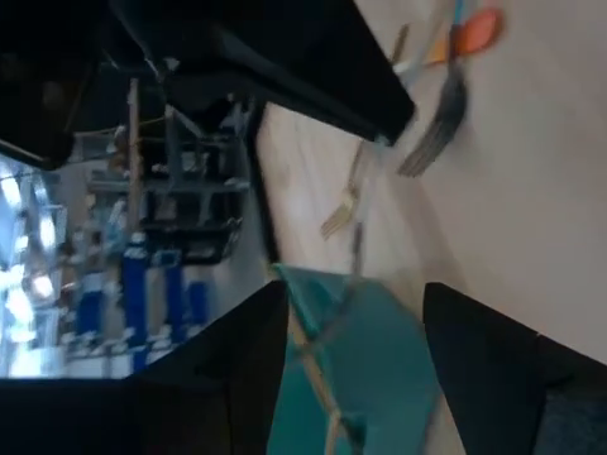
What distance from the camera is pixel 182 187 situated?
12.289 feet

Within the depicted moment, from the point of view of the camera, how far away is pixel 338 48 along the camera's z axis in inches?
4.43

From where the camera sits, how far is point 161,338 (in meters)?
4.232

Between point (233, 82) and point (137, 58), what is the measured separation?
3.4 cm

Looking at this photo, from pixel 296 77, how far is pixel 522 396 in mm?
91

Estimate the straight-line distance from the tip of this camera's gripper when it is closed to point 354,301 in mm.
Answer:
168

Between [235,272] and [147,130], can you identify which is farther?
[235,272]

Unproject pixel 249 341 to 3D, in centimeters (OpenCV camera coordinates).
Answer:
(-0.9, 2.0, 7.0)

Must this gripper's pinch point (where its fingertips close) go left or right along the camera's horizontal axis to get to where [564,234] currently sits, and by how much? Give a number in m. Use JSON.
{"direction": "right", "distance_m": 0.103}

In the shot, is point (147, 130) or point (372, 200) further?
point (147, 130)

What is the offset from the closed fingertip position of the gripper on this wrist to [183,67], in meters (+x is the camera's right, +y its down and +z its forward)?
(-0.053, -0.069, 0.020)

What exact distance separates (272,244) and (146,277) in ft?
13.003

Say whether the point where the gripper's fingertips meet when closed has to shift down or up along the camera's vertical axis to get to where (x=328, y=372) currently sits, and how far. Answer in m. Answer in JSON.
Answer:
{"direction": "down", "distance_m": 0.056}

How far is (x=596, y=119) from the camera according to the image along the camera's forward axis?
16.7 cm

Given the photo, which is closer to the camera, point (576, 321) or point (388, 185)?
point (576, 321)

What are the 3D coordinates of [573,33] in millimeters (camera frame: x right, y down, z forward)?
(121, -87, 176)

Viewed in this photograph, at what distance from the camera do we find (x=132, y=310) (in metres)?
4.123

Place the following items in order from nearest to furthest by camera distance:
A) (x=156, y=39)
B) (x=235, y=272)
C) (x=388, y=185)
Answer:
(x=156, y=39) → (x=388, y=185) → (x=235, y=272)

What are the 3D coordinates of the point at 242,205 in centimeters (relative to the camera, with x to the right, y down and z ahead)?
(-61.4, -22.3, 419.1)

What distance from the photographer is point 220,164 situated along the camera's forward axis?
415.8 centimetres

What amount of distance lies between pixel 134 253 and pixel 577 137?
4334 mm

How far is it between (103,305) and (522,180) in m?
4.522

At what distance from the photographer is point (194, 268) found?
14.767ft

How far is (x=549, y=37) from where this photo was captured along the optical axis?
0.187 m

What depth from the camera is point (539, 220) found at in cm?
19.1

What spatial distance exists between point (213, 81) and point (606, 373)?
126 millimetres

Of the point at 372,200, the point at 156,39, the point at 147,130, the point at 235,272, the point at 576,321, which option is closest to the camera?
the point at 156,39
